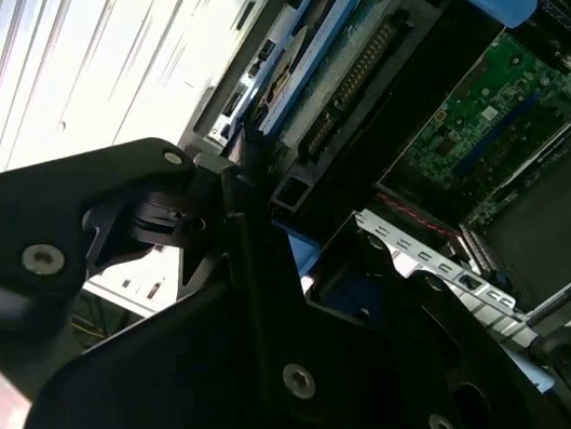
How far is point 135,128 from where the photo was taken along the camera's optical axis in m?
0.480

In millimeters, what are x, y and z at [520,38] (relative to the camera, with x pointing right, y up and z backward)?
(222, 166, -406)

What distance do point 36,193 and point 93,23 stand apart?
41.6cm

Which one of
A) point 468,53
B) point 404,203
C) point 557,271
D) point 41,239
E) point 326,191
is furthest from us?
point 557,271

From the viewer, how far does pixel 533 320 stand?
393 mm

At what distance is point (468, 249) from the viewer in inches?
18.16

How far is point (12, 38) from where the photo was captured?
424mm

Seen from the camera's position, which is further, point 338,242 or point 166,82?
point 166,82

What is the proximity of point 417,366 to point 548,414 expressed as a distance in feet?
0.110

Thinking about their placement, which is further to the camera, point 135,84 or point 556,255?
point 135,84

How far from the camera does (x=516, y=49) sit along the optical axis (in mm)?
413

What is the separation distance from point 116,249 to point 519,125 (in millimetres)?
436

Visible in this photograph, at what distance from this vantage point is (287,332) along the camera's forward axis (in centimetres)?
7.6

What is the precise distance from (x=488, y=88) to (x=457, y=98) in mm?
31

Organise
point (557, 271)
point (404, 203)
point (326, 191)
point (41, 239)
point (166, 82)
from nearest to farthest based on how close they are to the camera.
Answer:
point (41, 239)
point (326, 191)
point (404, 203)
point (557, 271)
point (166, 82)

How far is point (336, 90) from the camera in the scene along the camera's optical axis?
0.116m

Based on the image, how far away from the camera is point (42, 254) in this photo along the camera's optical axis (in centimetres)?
6.9

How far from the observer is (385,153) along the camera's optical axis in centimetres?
11.8

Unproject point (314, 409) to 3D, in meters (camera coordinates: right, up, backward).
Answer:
(0.004, -0.029, -0.066)

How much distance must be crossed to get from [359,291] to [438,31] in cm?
6.7

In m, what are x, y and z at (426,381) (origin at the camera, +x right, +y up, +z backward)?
(0.026, -0.031, -0.083)

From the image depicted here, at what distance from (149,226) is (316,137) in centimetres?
5.2

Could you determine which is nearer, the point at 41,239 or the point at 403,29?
the point at 41,239
